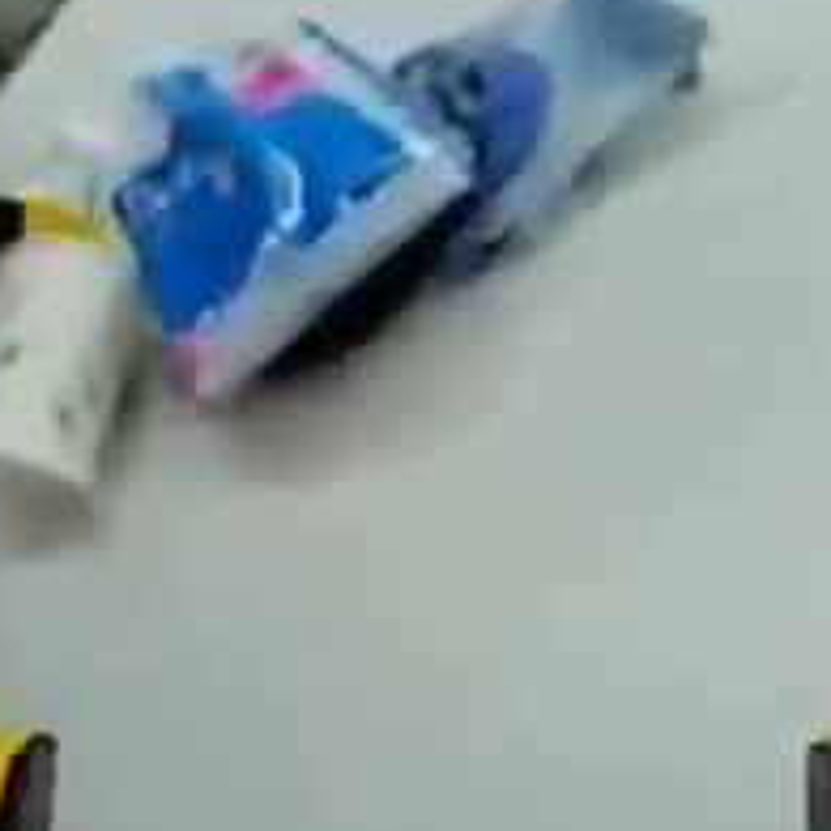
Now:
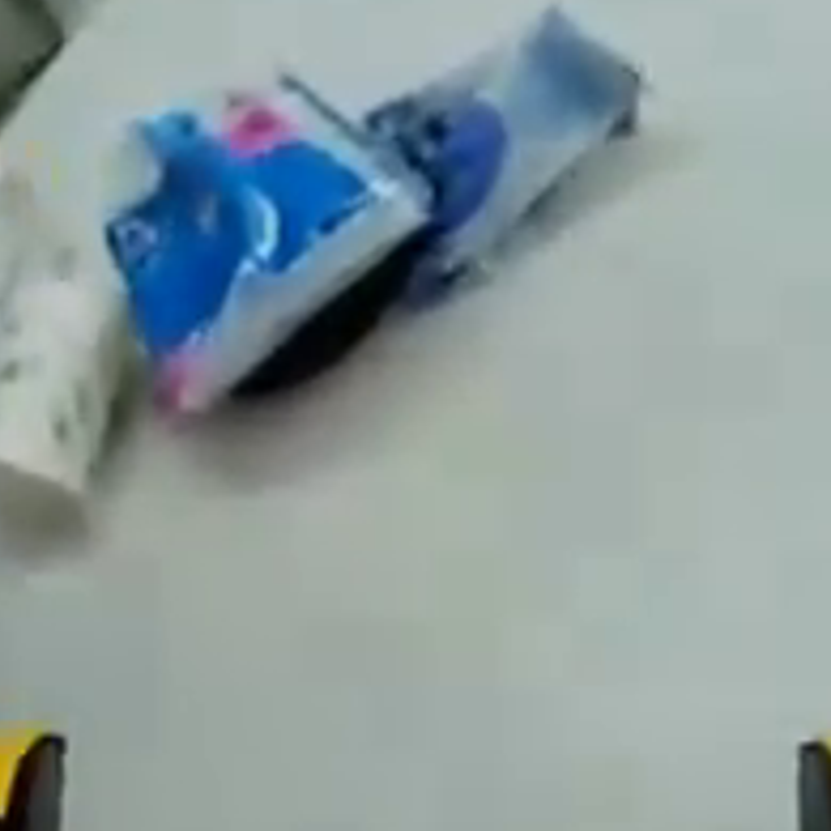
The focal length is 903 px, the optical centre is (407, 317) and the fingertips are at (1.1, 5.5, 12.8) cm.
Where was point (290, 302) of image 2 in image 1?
[319, 277]
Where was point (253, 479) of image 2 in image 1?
[272, 463]
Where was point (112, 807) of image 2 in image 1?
[109, 807]
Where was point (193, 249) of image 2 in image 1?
[209, 215]
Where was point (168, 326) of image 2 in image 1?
[182, 300]
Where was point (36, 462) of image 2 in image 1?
[37, 452]
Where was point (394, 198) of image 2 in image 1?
[431, 159]
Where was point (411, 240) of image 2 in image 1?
[451, 207]
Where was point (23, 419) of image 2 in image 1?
[22, 406]
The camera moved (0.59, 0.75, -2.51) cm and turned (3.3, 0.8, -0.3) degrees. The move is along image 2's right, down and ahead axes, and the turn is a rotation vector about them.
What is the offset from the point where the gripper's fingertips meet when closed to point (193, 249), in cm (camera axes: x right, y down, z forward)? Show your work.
Match in image 1: (209, 215)
Lens distortion: small
Corrected for the turn = (209, 215) rotated by (-3.3, -0.8, 0.3) degrees = (197, 266)
Parallax in y = 266 - 249 = 17 px
Pixels from centre = 266 - 317 = -51 px
Depth = (focal length × move down - pixels from centre × move ahead) / parallax = (903 × 0.75 - (-51) × (-2.51)) / 17 = (677.25 - 128.01) / 17 = 549.24 / 17 = 32.3 cm
Right of the camera ≈ -7.8 cm
Down from the camera ≈ -2.5 cm
Offset = (right, down, depth) - fingertips = (-7.8, -2.5, 32.3) - (1.1, 5.5, 12.8) = (-8.9, -8.0, 19.5) cm
Between the fingers? no
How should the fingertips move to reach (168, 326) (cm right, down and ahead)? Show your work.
Match in image 1: (182, 300)
Lens distortion: small
Corrected for the turn = (182, 300) rotated by (-3.3, -0.8, 0.3) degrees = (168, 351)
Parallax in y = 351 - 326 = 25 px
Pixels from centre = 351 - 317 = 34 px
Depth = (focal length × move down - pixels from centre × move ahead) / parallax = (903 × 0.75 - 34 × (-2.51)) / 25 = (677.25 - (-85.34)) / 25 = 762.59 / 25 = 30.5 cm
Right of the camera ≈ -8.3 cm
Down from the camera ≈ 0.3 cm
Offset = (right, down, depth) - fingertips = (-8.3, 0.3, 30.5) - (1.1, 5.5, 12.8) = (-9.4, -5.2, 17.7) cm
Between the fingers? no
